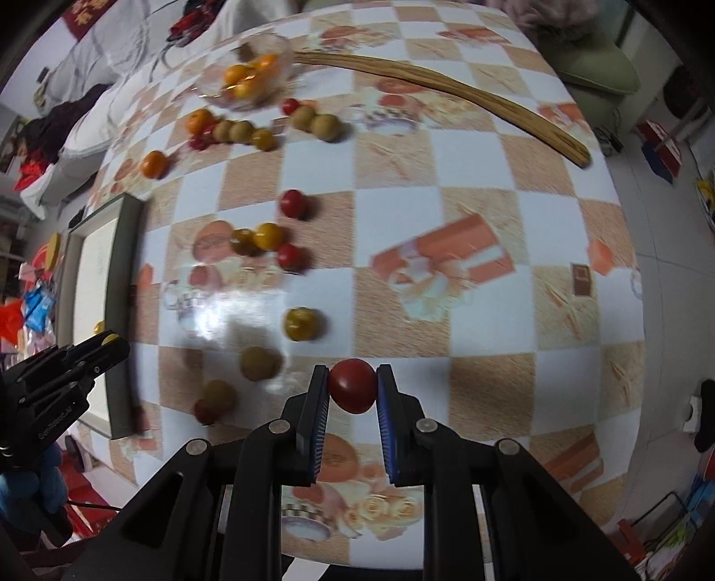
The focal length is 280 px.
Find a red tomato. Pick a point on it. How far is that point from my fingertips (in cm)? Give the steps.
Where the fingertips would meet: pixel (353, 380), depth ≈ 12.9 cm
Red tomato: pixel (352, 385), depth ≈ 10.9 cm
Forward = object depth − fingertip depth = 10.9 − 12.9 = -2.0 cm
Right of the fingertips ≈ 0.0 cm
Down from the fingertips ≈ -0.4 cm
Straight-line distance = √(forward² + right² + down²) = √((-2.0)² + 0.0² + (-0.4)²) = 2.0 cm
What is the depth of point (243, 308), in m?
0.209
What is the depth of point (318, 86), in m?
0.231
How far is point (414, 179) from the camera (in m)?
0.196
